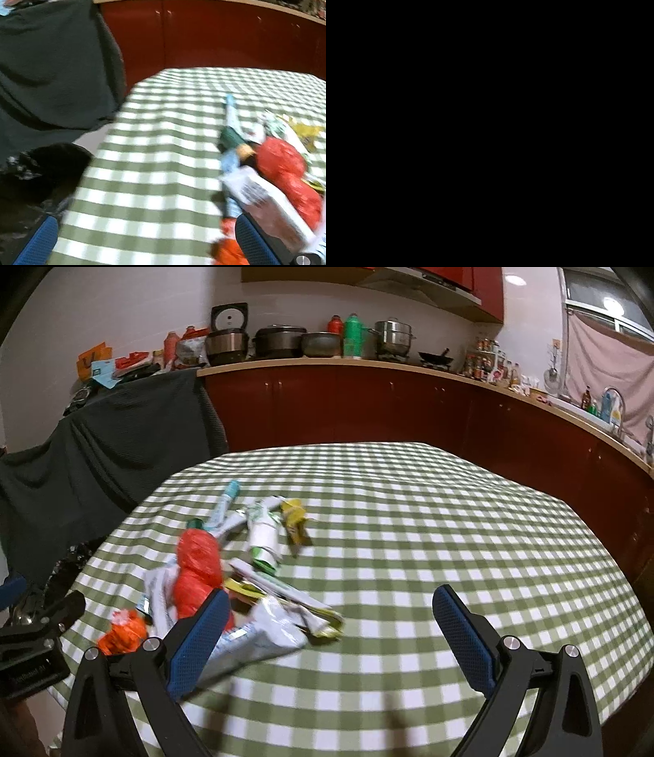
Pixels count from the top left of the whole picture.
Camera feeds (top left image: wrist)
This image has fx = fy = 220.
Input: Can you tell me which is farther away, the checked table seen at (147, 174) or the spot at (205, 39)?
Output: the spot at (205, 39)
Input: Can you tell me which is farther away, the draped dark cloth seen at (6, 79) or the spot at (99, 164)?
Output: the draped dark cloth seen at (6, 79)
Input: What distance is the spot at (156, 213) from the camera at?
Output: 18.0cm
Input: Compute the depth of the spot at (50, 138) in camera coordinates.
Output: 122.4cm
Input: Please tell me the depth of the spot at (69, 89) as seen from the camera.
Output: 123.4cm
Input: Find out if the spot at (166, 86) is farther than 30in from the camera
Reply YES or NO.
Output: NO
